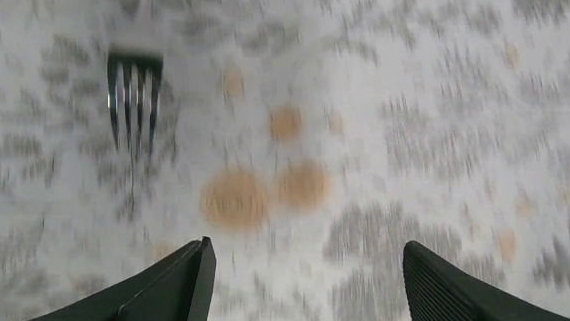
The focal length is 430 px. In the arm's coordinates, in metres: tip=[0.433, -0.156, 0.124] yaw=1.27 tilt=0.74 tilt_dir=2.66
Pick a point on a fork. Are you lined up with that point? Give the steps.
Fork: pixel (134, 57)
Spot straight below the gripper: (278, 196)
Offset right in the image ≈ -0.078 m
Offset up in the image ≈ 0.078 m
Image right, in the arm's axes = (cos(yaw), sin(yaw)) = (cos(1.27), sin(1.27)) = (0.296, 0.955)
Image up, in the arm's axes = (-sin(yaw), cos(yaw)) = (-0.955, 0.296)
Move = offset right × image right + offset up × image up = -0.078 × (0.296, 0.955) + 0.078 × (-0.955, 0.296) = (-0.098, -0.051) m
Target = tip + move = (0.433, -0.156) + (-0.098, -0.051) = (0.335, -0.207) m
Distance to move = √((-0.098)² + (-0.051)²) = 0.110 m
Lined up (within 0.02 m)? 0.110 ≥ 0.02, so no
